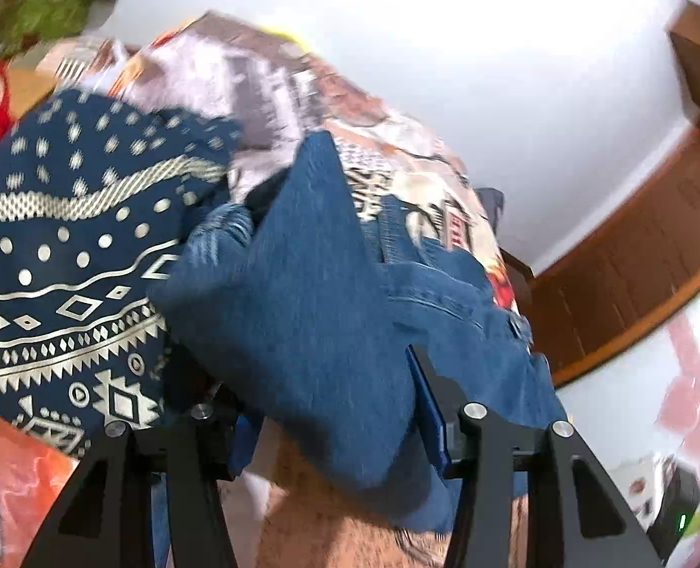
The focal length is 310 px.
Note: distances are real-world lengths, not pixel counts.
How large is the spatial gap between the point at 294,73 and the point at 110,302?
1.497ft

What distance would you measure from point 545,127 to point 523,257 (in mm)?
967

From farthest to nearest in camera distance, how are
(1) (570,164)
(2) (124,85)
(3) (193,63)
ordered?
(1) (570,164)
(3) (193,63)
(2) (124,85)

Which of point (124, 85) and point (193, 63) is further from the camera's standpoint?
point (193, 63)

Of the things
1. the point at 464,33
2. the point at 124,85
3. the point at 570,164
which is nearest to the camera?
the point at 124,85

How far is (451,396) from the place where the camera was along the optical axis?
83mm

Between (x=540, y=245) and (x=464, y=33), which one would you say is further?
(x=540, y=245)

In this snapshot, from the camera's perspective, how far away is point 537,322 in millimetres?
1795

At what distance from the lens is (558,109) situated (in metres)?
1.054

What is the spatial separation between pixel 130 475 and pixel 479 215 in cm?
63.7

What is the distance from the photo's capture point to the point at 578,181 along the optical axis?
53.67 inches

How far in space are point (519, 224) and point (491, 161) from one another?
52.0 centimetres

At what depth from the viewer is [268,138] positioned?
0.354m

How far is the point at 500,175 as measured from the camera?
4.568 ft

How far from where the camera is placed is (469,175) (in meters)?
1.407

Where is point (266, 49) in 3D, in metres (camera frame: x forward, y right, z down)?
(0.366, -0.128, -0.365)

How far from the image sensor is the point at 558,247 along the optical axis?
5.839 feet

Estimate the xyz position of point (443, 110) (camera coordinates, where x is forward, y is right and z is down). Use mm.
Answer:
(1144, 413, -748)

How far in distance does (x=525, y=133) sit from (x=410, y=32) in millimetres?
729

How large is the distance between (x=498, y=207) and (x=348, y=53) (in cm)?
98.0

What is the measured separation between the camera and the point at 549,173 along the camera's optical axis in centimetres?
135.4

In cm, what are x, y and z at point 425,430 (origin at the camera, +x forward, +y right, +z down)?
(8.3, 2.3, 4.4)

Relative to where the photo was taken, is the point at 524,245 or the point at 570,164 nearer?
the point at 570,164
